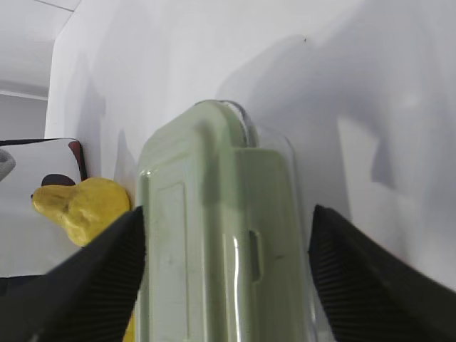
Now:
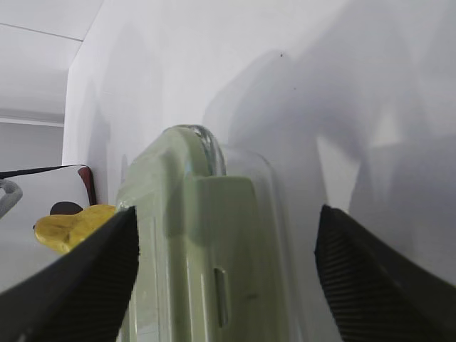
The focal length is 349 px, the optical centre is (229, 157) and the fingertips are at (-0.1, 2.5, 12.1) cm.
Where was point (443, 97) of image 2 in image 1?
out of view
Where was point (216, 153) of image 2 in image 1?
[249, 127]
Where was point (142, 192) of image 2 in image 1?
[171, 161]
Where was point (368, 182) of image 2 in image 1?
[386, 159]
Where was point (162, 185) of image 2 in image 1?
[197, 154]
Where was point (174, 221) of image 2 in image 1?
[211, 190]
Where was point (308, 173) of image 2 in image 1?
[327, 152]
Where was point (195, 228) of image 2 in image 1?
[232, 195]
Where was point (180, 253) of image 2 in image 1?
[216, 220]
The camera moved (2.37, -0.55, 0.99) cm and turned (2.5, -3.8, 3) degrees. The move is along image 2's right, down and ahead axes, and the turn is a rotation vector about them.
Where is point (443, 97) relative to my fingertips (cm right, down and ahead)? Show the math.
In image 1: out of view, so can't triangulate
Depth ≈ 11.5 cm
Right of the camera = (x − centre x) × depth ÷ focal length = (443 − 229) × 11.5 ÷ 349 = 7.1 cm
Down from the camera = (y − centre y) × depth ÷ focal length = (97 − 157) × 11.5 ÷ 349 = -2.0 cm
Offset = (right, down, depth) − fingertips = (7.1, -2.0, 11.5) − (-0.1, 2.5, 12.1) = (7.2, -4.5, -0.6) cm
Would the fingertips close on that exact spot? no
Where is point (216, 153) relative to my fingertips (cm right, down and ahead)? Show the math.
In image 1: (249, 127)
Lens distortion: small
With the camera's turn undone = (249, 127) rotated by (-2.5, 3.8, -3) degrees = (271, 141)
Shift in x = 271 − 216 = 55 px
Pixels from centre = 271 − 229 = 42 px
Depth = (focal length × move right − pixels from centre × move ahead) ÷ shift = (349 × 2.37 − 42 × 0.99) ÷ 55 = (827.13 − 41.58) ÷ 55 = 785.55 ÷ 55 = 14.3 cm
Right of the camera = (x − centre x) × depth ÷ focal length = (216 − 229) × 14.3 ÷ 349 = -0.5 cm
Down from the camera = (y − centre y) × depth ÷ focal length = (153 − 157) × 14.3 ÷ 349 = -0.2 cm
Offset = (right, down, depth) − fingertips = (-0.5, -0.2, 14.3) − (-0.1, 2.5, 12.1) = (-0.4, -2.7, 2.2) cm
Would the fingertips close on that exact spot? no
